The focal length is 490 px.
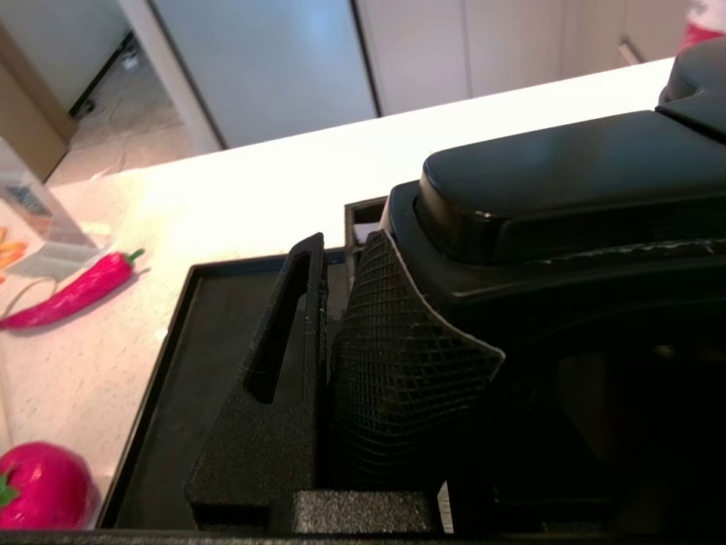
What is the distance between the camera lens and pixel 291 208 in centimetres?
51.5

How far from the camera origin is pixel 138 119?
2787 millimetres

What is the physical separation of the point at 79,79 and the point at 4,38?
26.23 inches

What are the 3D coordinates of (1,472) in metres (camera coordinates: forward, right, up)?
(0.306, -0.242, -0.134)

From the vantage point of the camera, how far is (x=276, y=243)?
48.8cm

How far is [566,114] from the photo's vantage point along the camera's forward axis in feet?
1.64

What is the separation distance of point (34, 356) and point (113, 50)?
12.678ft

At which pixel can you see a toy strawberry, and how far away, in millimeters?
(29, 484), 301 millimeters

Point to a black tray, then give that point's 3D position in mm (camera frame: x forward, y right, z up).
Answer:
[172, 393], at (395, -159, -101)

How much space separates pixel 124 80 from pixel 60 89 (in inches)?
15.84

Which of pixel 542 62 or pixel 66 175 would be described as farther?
pixel 66 175

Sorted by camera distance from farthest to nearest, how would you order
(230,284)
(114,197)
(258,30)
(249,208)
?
(258,30) → (114,197) → (249,208) → (230,284)

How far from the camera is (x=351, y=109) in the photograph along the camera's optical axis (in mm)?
1908

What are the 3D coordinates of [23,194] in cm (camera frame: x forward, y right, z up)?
(50.7, -36.9, 8.4)

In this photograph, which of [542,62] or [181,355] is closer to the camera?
[181,355]

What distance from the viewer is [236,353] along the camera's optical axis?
40.8 centimetres

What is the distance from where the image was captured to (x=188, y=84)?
1.83 m

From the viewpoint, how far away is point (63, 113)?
2791 mm

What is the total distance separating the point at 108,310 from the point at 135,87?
10.204 feet

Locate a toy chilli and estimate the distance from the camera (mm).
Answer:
(73,291), 482 mm
